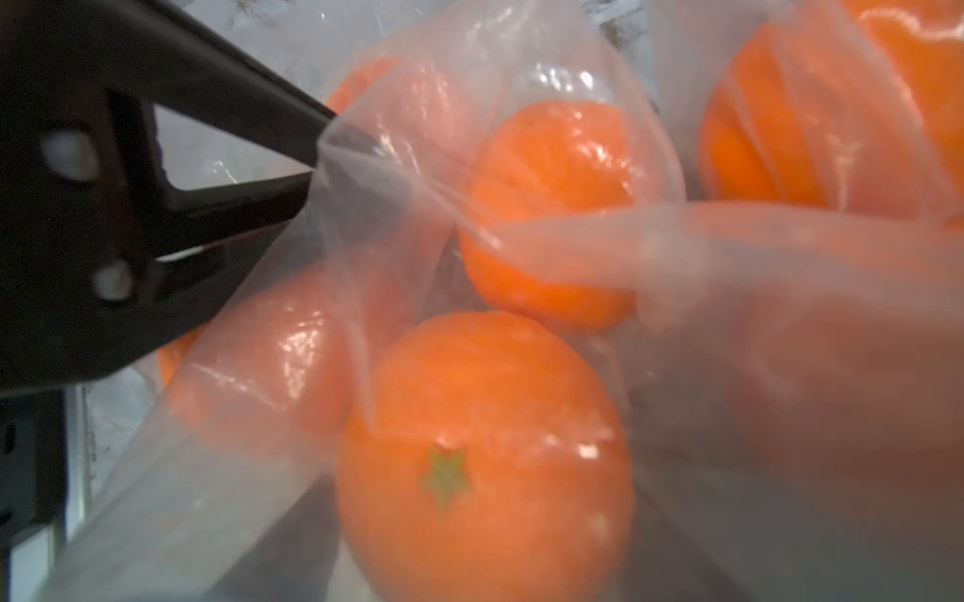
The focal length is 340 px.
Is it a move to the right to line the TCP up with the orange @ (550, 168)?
Yes.
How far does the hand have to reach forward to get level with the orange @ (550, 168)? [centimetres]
Looks like 2 centimetres.
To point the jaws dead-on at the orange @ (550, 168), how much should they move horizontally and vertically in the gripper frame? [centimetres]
The gripper should go 2 centimetres right and 8 centimetres up.
